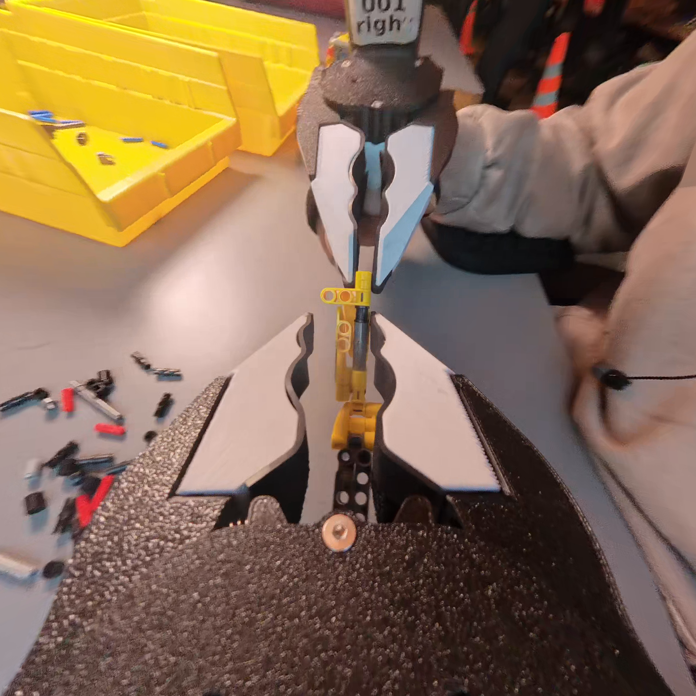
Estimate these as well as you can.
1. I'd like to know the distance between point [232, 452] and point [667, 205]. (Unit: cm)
31.9 centimeters.
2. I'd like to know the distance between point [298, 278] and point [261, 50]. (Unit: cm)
44.7 centimeters.
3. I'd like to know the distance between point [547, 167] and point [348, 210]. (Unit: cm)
25.3 centimeters.
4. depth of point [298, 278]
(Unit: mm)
274 millimeters.
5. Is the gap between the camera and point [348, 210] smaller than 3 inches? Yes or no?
No.
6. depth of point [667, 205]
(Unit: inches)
8.3 inches.
